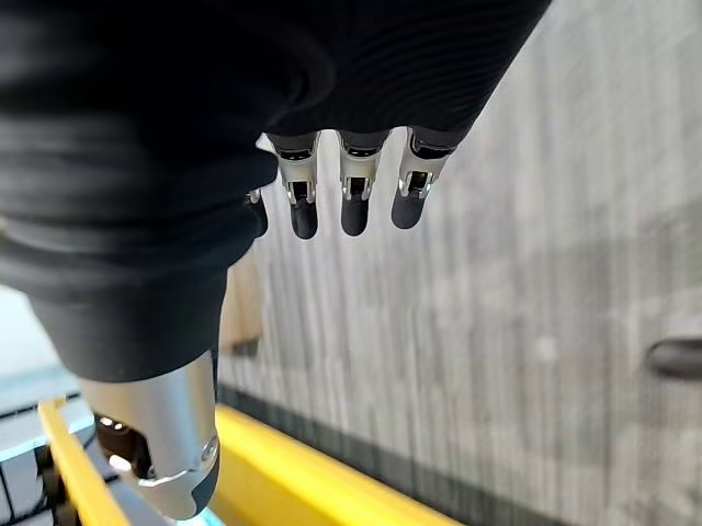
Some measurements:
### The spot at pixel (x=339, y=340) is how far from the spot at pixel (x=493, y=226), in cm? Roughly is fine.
Approximately 40 centimeters

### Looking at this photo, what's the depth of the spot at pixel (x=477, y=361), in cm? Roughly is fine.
Approximately 57 centimeters

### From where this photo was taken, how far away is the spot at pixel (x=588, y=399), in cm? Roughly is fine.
Approximately 48 centimeters

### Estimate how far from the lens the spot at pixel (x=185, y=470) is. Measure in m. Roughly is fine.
Approximately 0.08 meters

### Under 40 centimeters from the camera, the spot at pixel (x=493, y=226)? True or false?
False

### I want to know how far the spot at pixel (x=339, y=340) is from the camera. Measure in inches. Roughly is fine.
Approximately 30 inches

